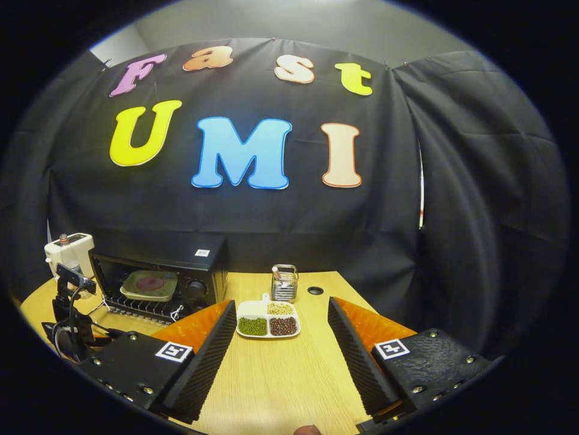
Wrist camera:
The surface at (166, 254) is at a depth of fourteen inches.
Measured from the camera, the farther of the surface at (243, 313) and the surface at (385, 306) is the surface at (385, 306).
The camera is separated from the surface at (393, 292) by thirty inches.
